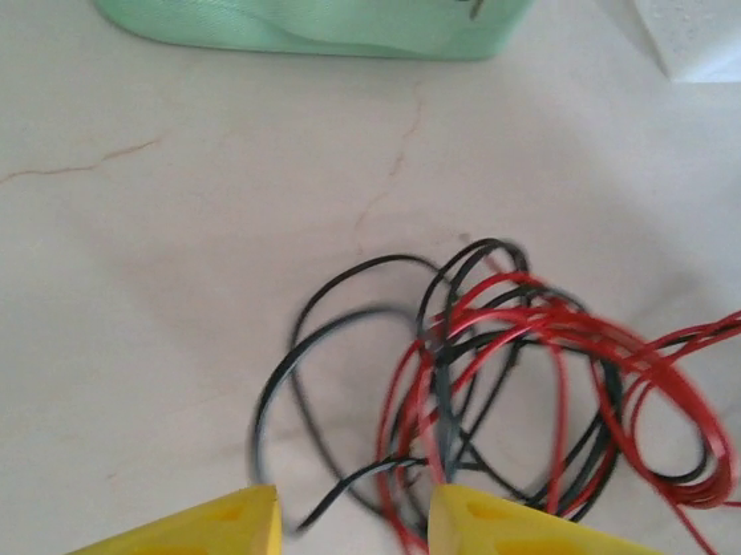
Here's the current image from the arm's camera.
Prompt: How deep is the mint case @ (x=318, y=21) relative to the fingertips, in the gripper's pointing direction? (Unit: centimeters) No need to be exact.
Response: about 21 cm

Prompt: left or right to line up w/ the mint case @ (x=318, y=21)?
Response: left

